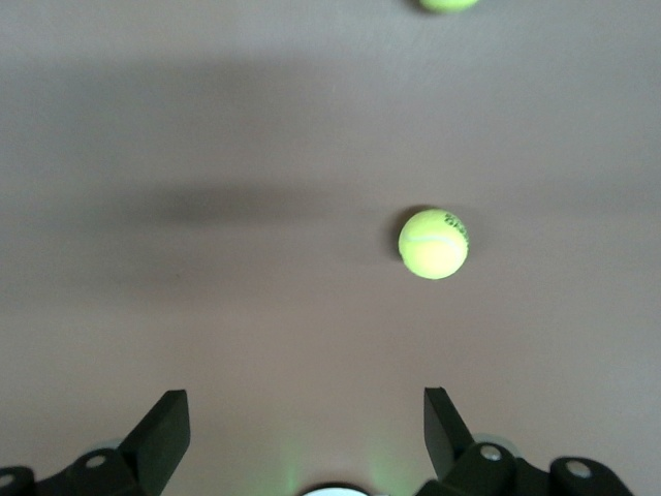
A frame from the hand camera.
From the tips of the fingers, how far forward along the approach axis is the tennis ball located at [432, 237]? 0.212 metres
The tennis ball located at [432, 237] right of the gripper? yes
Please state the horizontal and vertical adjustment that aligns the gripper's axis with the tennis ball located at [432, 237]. right by 0.104 metres, up by 0.047 metres
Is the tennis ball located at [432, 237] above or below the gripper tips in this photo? above
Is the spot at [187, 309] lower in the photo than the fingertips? no
